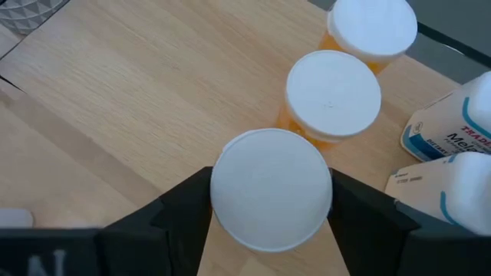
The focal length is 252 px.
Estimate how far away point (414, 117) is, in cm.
17.9
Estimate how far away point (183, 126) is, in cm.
17.8
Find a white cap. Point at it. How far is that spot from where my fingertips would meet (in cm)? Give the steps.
Where the fingertips would meet: at (268, 182), depth ~ 10.9 cm
White cap: at (270, 188), depth ~ 8.9 cm
Forward = object depth - fingertip depth = 8.9 - 10.9 = -2.0 cm
Right of the fingertips ~ -0.1 cm
Down from the fingertips ~ -0.1 cm
Distance = sqrt(forward**2 + right**2 + down**2) = sqrt((-2.0)**2 + (-0.1)**2 + (-0.1)**2) = 2.0 cm
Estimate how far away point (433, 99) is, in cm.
19.4
